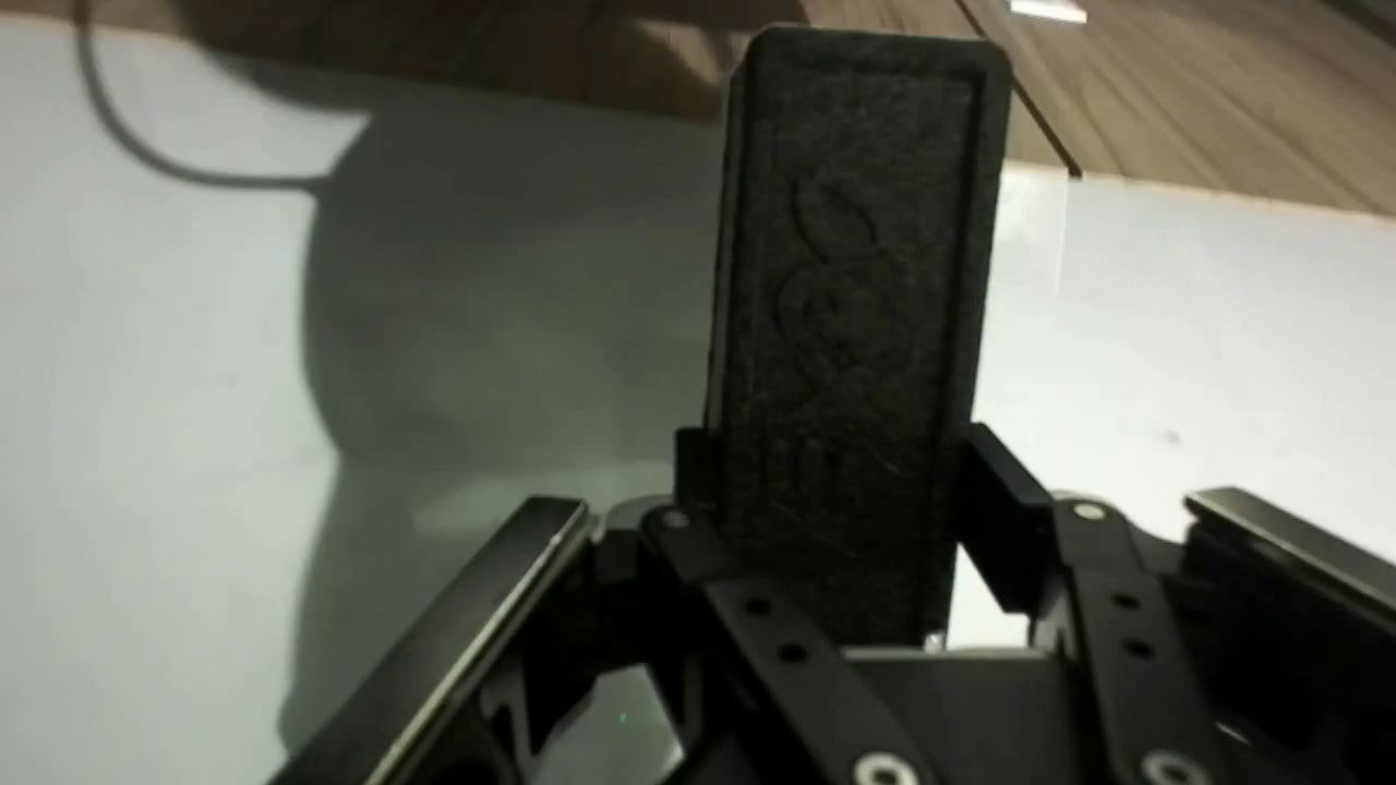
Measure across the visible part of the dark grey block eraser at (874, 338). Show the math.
True span ≈ 5.0 cm
Opposite edges: (712, 320), (979, 350)
Span in the image = √((979 − 712)² + (350 − 320)²) = 269 px
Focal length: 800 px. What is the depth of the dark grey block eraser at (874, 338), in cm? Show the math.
Distance from the camera = focal length × true span / span in the image = 800 × 5.0 / 269 = 14.9 cm
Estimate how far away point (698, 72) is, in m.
0.584
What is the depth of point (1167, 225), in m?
0.514
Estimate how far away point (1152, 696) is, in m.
0.078
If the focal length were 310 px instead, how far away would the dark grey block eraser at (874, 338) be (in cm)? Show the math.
Distance from the camera = focal length × true span / span in the image = 310 × 5.0 / 269 = 5.8 cm
